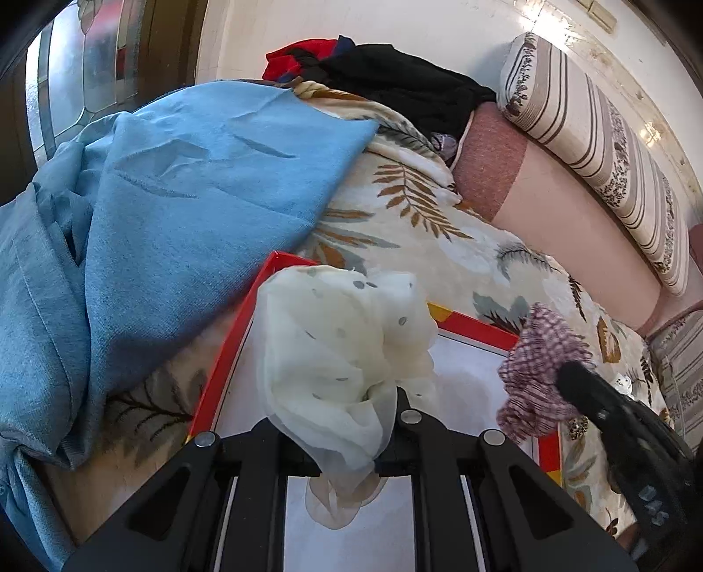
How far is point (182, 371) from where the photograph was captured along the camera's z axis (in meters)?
0.138

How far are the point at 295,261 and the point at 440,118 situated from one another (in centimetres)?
47.0

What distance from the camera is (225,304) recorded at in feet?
0.522

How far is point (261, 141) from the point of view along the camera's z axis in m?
0.287

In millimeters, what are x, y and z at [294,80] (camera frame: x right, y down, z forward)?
(-102, -395, 375)

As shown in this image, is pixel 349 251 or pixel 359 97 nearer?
pixel 349 251

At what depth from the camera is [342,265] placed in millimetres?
229

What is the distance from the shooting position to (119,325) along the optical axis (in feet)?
0.324

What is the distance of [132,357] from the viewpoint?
0.104 metres

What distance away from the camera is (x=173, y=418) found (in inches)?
4.71

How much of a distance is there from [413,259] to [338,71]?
0.466 m

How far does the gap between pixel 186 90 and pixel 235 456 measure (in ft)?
1.668

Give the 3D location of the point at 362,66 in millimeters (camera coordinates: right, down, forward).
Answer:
(27, -475, 414)

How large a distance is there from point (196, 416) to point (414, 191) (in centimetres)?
35.3

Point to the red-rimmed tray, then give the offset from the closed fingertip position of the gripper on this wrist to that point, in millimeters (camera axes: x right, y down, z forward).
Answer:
[478,330], offset (110, -4, 80)

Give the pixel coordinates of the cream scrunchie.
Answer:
[343,339]

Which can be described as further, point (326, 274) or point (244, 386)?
point (244, 386)

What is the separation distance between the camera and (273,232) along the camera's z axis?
20.7cm

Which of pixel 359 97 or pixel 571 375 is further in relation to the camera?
pixel 359 97
